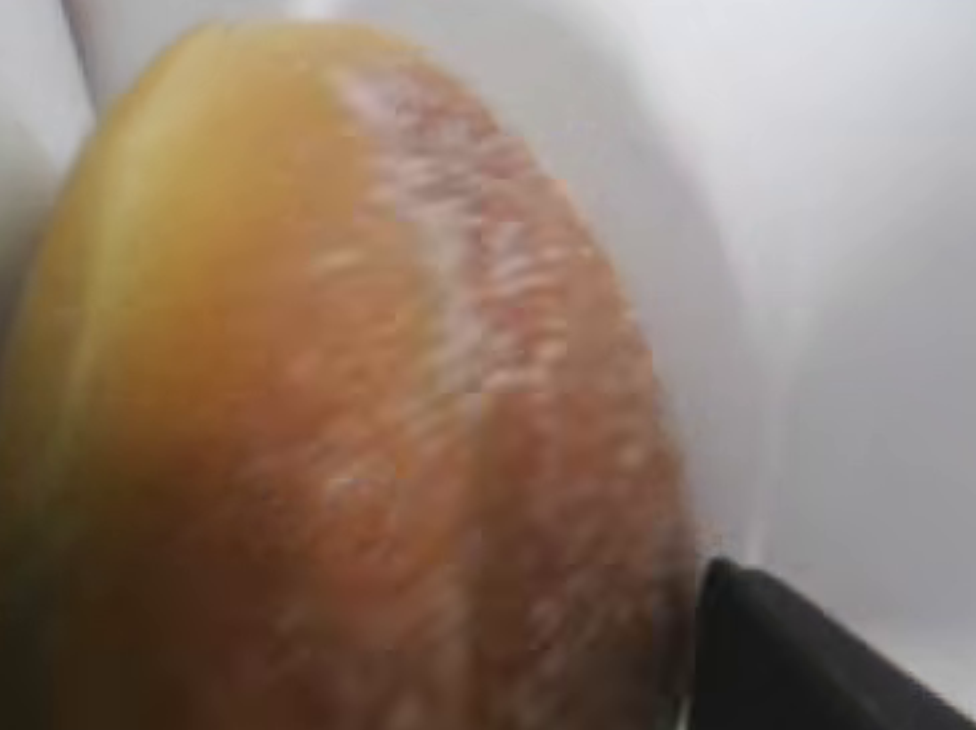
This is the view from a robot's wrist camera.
the bread seen at column 338, row 597 in-plane fingertip correction: right 0 cm, then up 2 cm
